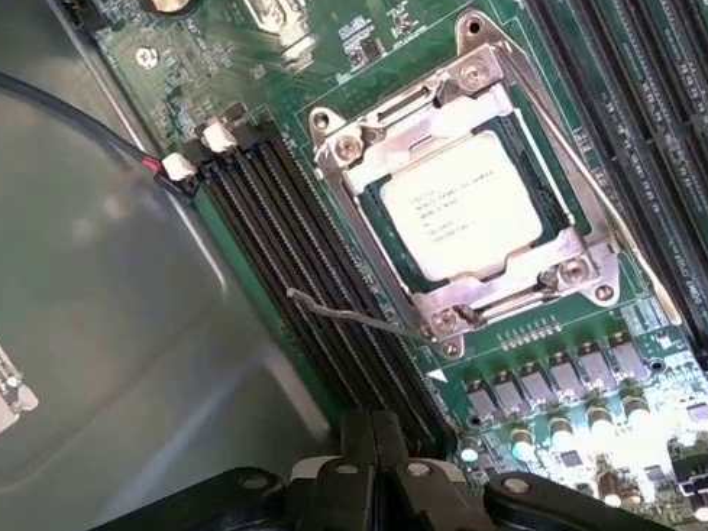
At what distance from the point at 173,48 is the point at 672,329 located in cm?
19.8

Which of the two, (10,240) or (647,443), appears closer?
(10,240)

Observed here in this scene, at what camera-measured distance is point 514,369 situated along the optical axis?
212 mm

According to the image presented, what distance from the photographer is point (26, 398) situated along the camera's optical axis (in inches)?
5.36

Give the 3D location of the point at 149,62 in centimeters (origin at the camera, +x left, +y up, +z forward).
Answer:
(7.5, 7.5, 20.7)

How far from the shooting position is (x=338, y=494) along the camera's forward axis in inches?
3.84

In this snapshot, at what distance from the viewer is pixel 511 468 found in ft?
0.749

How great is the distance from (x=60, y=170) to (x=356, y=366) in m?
0.130

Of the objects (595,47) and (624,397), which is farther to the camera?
(624,397)

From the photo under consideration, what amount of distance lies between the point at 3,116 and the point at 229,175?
7.5 cm

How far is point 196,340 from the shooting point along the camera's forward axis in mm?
198

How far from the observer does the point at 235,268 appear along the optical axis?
22.8cm

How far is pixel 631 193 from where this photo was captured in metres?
0.177

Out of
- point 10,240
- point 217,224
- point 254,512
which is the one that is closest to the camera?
point 254,512

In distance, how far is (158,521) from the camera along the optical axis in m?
0.089

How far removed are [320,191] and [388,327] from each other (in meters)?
0.057

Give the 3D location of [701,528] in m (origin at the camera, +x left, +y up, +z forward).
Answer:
(-0.127, -0.096, 0.211)

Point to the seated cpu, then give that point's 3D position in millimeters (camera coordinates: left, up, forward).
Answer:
(461, 204), at (-35, 20, 188)
